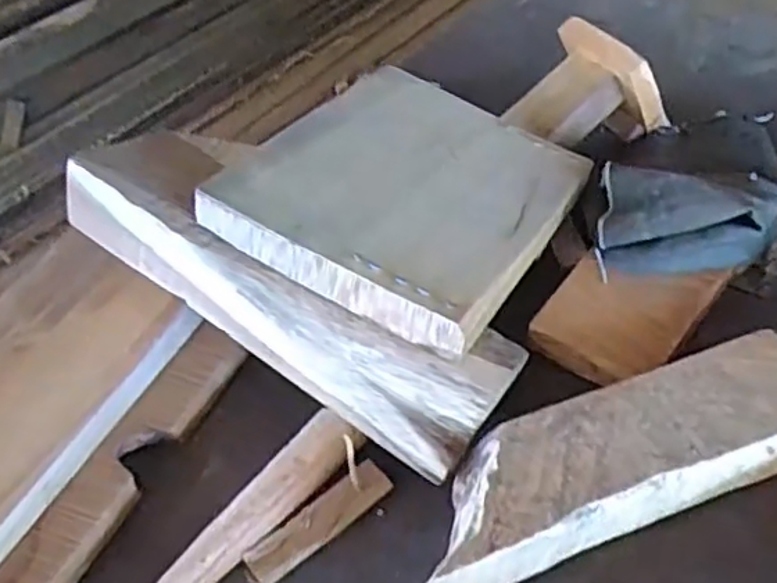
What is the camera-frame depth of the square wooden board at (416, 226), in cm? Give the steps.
Edges: (204, 181), (487, 327)
Physical size parallel to the image plane ~ 16.7 cm
Size in the image = sqrt((487 - 204)**2 + (327 - 181)**2) = 318 px
Focal length ~ 790 px
Depth = focal length * physical size / size in the image = 790 * 16.7 / 318 = 41.5 cm
